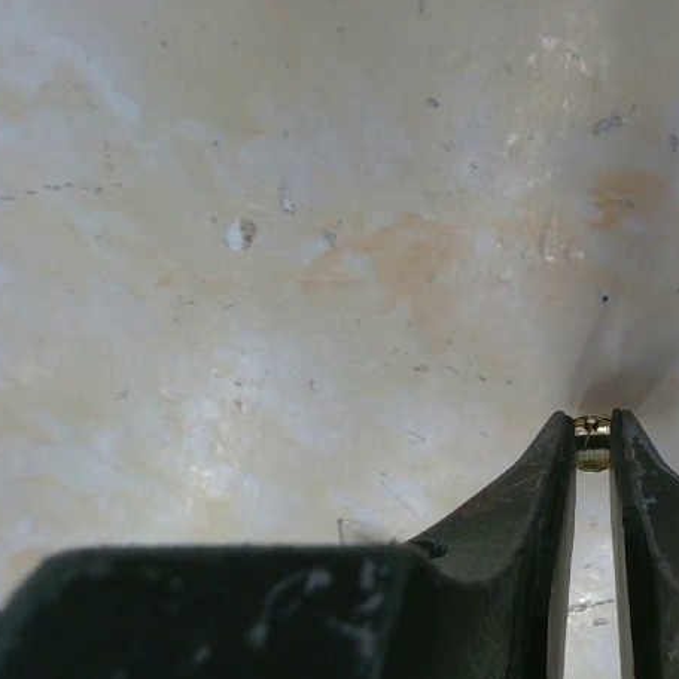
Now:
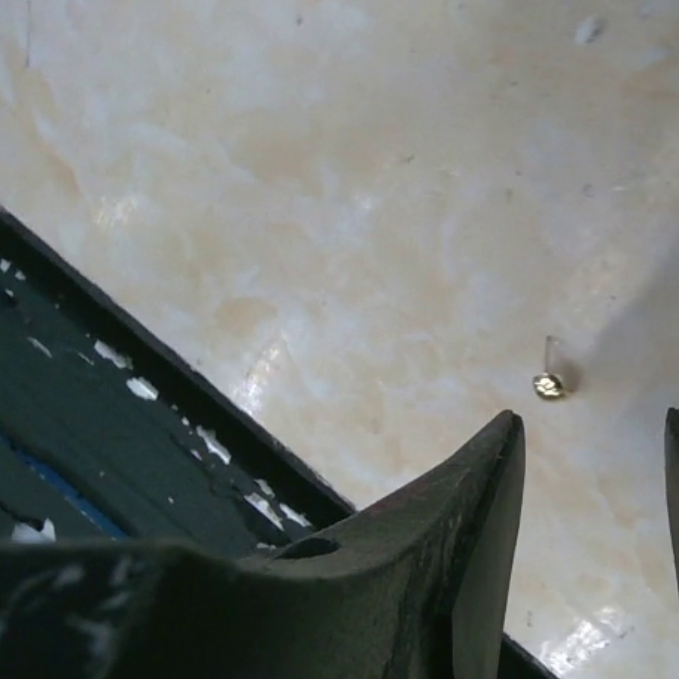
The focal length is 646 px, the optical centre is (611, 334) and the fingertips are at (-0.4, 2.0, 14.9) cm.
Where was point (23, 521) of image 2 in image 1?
out of view
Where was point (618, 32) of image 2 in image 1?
[271, 230]
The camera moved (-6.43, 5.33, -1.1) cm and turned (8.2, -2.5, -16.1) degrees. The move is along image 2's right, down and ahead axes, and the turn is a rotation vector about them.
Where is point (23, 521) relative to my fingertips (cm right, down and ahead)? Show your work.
Same point in image 1: out of view, so can't triangulate
Estimated depth ≈ 24.5 cm
Right of the camera ≈ -22.6 cm
Down from the camera ≈ 7.2 cm
From the fingertips = (right, down, depth) − fingertips = (-22.6, 7.2, 24.5) − (-0.4, 2.0, 14.9) = (-22.2, 5.2, 9.6) cm
Would the fingertips close on that exact spot? no
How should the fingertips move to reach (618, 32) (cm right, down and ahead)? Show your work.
Same point in image 1: (271, 230)
Lens distortion: small
Corrected for the turn = (271, 230) rotated by (-8.2, 2.5, 16.1) degrees = (340, 241)
Parallax in x = 340 − 618 = -278 px
Pixels from centre = 340 − 611 = -271 px
Depth = (focal length × move right − pixels from centre × move ahead) ÷ parallax = (646 × (-6.43) − (-271) × (-1.1)) ÷ (-278) = (-4153.78 − 298.1) ÷ (-278) = -4451.88 ÷ (-278) = 16.0 cm
Right of the camera = (x − centre x) × depth ÷ focal length = (618 − 611) × 16.0 ÷ 646 = 0.2 cm
Down from the camera = (y − centre y) × depth ÷ focal length = (32 − 334) × 16.0 ÷ 646 = -7.5 cm
From the fingertips = (right, down, depth) − fingertips = (0.2, -7.5, 16.0) − (-0.4, 2.0, 14.9) = (0.6, -9.5, 1.1) cm
Would the fingertips close on that exact spot? no
